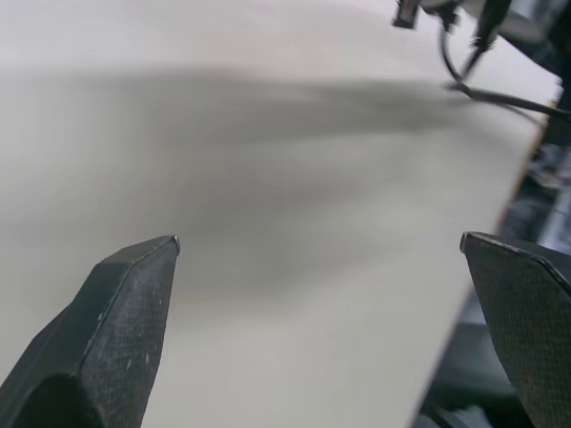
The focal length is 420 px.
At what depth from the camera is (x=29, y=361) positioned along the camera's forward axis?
57 mm

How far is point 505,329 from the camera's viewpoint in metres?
0.084

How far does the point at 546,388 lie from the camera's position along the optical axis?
0.234 ft

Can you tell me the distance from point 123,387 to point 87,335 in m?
0.013

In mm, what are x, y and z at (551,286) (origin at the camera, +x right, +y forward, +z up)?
(45, 71, -12)

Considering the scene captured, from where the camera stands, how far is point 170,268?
9.6cm

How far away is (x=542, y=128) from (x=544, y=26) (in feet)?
0.464

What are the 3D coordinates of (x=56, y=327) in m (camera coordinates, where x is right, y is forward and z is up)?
(-0.034, 0.061, -0.017)

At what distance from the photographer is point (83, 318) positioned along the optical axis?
0.062 meters

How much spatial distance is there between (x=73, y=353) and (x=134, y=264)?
2.1 centimetres

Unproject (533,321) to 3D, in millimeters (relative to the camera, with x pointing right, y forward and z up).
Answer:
(45, 75, -19)

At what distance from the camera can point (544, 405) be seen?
0.236 ft

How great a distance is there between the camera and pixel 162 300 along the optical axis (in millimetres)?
89

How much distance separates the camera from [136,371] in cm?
7.0

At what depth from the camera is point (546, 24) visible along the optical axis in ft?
0.984
